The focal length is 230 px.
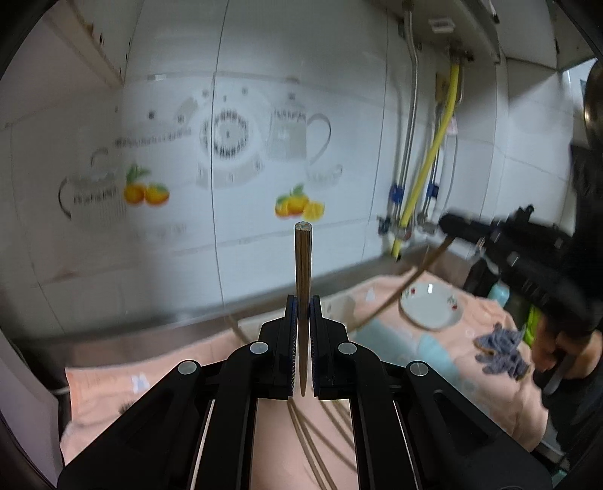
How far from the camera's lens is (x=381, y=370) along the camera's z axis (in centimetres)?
6.6

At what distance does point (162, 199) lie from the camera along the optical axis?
0.263 metres

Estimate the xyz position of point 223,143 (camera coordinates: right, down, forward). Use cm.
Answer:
(-10.7, -13.4, 27.9)

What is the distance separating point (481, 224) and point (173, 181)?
0.334m

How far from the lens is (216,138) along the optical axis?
27.1 cm

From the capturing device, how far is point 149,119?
0.685ft

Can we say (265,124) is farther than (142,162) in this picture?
Yes

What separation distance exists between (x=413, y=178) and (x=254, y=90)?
17.21 inches

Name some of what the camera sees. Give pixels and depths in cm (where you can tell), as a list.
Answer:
- peach towel [106, 381]
- small plate [430, 307]: 55.1 cm
- chopstick [302, 264]

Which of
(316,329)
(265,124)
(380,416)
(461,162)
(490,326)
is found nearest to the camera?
(380,416)

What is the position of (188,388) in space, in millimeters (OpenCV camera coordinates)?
(-36, 45, 56)

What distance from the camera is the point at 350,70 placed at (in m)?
0.322

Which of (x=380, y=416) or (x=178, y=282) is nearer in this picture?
(x=380, y=416)

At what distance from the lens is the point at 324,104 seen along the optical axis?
0.330 m

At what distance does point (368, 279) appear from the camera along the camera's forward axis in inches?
21.63

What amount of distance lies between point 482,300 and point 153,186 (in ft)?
2.574

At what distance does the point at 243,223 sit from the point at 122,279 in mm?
211

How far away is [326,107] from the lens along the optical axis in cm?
33.4
